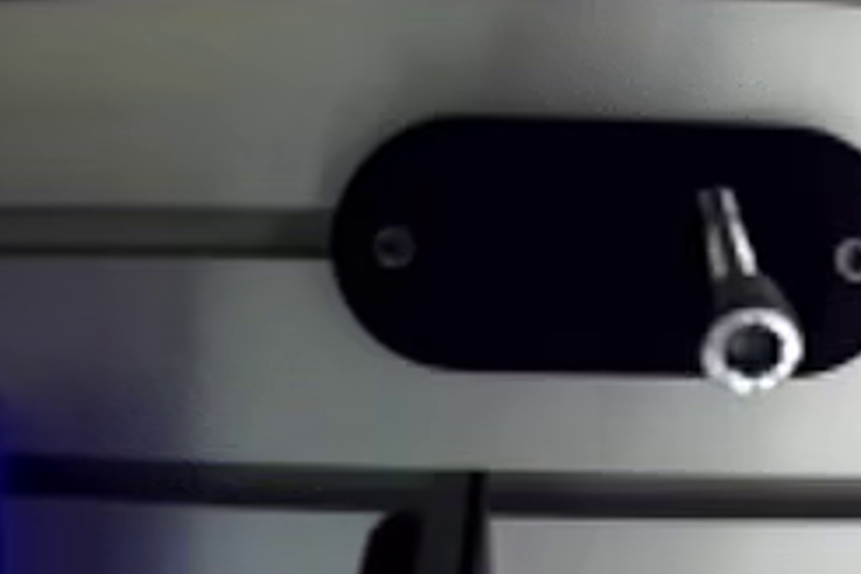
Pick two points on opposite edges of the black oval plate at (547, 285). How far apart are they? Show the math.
Actual size ~ 4.4 cm
Opposite edges: (619, 371), (626, 122)
Size in pixels = sqrt((626 - 619)**2 + (371 - 122)**2) = 249 px
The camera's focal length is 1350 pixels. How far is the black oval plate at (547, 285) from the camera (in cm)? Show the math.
Depth = focal length * actual size / size in pixels = 1350 * 4.4 / 249 = 23.9 cm
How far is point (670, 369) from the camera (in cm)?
23.9
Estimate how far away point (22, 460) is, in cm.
26.2
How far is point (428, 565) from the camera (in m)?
0.144
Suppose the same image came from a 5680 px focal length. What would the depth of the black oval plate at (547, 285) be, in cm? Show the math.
Depth = focal length * actual size / size in pixels = 5680 * 4.4 / 249 = 100.4 cm
